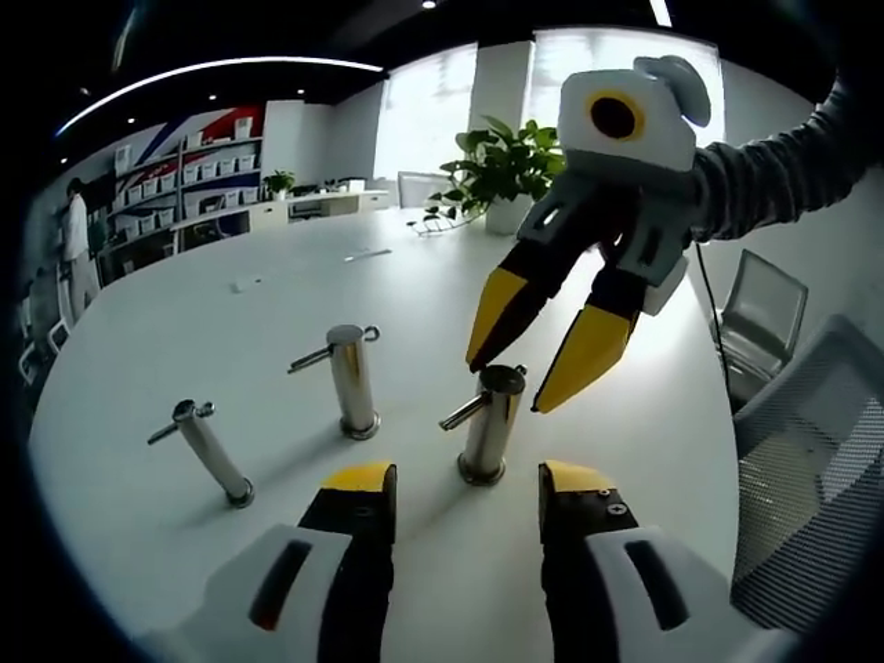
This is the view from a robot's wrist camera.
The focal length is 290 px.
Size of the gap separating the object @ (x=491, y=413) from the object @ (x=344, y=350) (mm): 43
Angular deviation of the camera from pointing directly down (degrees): 61
